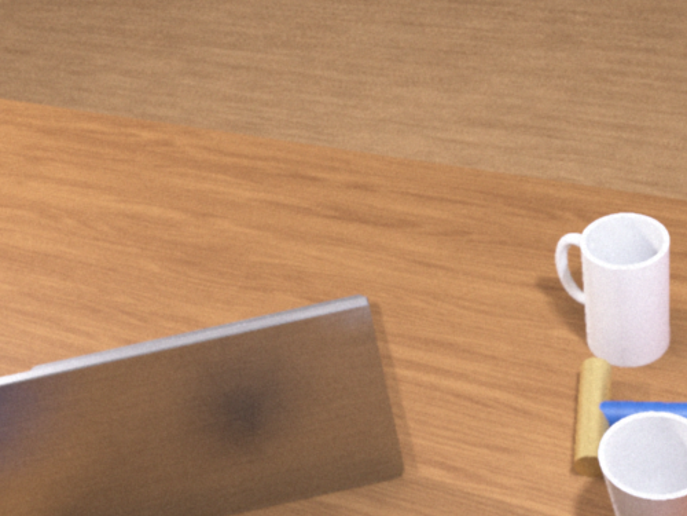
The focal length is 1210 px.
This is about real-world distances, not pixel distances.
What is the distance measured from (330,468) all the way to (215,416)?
0.399 feet

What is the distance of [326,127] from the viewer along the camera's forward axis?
2.647 meters

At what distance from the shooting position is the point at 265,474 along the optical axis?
0.977 metres

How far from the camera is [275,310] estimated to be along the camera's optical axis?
1201mm

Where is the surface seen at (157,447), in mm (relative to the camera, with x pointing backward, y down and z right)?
(-933, 147, -144)

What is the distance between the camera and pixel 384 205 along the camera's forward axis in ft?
4.270

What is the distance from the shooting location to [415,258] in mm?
1225

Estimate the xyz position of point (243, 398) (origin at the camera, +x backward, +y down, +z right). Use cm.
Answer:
(-90.7, 10.5, -7.5)

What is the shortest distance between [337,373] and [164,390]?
129mm

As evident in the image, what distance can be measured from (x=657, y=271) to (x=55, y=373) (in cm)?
49.1

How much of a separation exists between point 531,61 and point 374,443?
6.158ft

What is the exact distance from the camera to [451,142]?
2.518 metres

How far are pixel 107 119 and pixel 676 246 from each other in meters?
0.750

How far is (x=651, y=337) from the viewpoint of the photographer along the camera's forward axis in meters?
1.041

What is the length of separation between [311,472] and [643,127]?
5.403ft

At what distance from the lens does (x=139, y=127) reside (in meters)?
1.517

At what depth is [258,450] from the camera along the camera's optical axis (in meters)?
0.954

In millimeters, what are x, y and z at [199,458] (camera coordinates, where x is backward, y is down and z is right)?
(-950, 158, -113)
